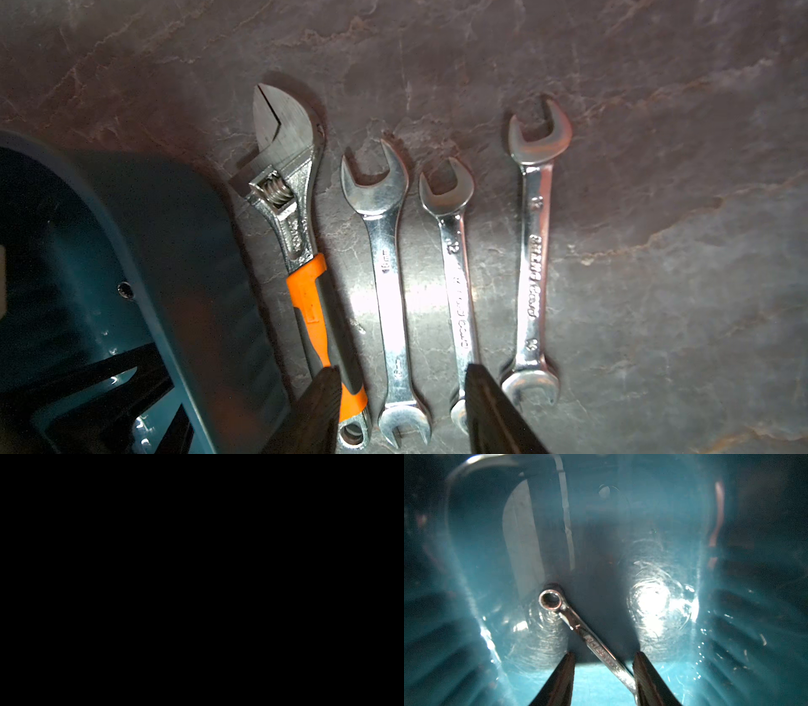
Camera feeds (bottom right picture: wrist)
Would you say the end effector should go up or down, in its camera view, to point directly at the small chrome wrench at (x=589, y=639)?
up

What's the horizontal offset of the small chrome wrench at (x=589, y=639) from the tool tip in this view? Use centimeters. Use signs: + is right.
-1.0

